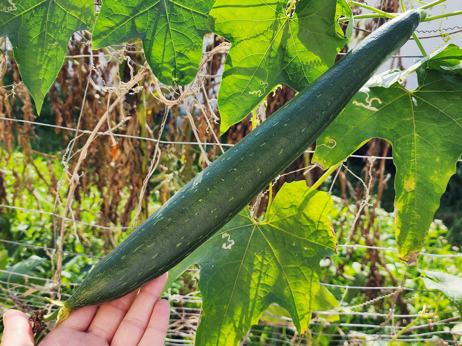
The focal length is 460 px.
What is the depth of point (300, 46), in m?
0.451
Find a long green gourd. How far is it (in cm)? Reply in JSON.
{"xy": [238, 173], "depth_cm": 39.4}
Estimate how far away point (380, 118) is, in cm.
49.2
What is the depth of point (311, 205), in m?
0.518
